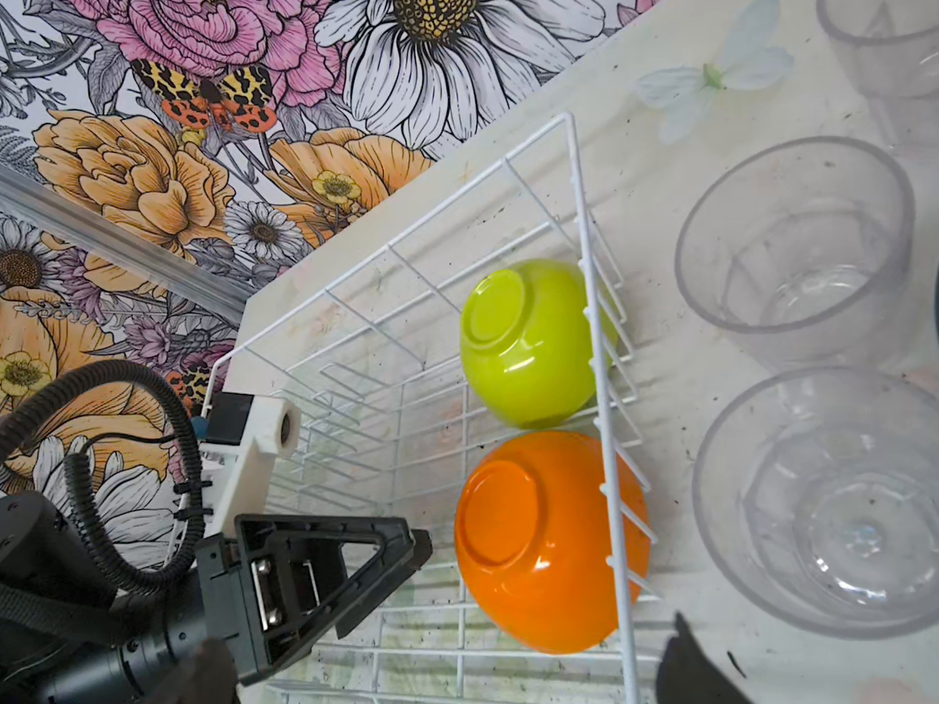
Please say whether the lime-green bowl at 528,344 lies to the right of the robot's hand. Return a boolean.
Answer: true
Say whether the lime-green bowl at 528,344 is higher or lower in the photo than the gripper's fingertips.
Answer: higher
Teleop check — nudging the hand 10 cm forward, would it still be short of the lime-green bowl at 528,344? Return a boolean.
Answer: true
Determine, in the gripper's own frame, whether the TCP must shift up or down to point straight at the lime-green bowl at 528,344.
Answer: down
